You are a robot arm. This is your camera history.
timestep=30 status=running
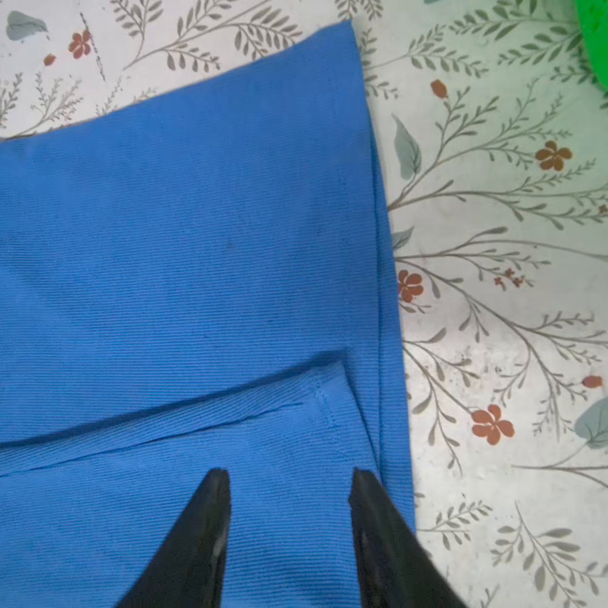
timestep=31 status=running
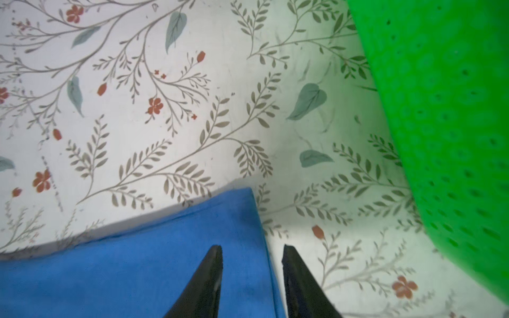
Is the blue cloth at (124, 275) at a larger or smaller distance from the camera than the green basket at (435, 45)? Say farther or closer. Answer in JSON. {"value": "farther"}
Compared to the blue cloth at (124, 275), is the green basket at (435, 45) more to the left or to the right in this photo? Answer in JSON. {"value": "right"}
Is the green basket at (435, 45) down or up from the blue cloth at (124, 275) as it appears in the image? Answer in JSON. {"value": "up"}
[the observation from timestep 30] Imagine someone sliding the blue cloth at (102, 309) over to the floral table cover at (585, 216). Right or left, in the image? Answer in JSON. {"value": "right"}
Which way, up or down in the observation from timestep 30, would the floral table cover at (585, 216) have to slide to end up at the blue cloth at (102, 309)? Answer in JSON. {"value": "down"}
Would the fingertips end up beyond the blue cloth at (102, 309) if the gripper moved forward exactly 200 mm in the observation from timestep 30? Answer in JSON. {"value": true}
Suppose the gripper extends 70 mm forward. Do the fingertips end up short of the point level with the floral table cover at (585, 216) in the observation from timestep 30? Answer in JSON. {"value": true}
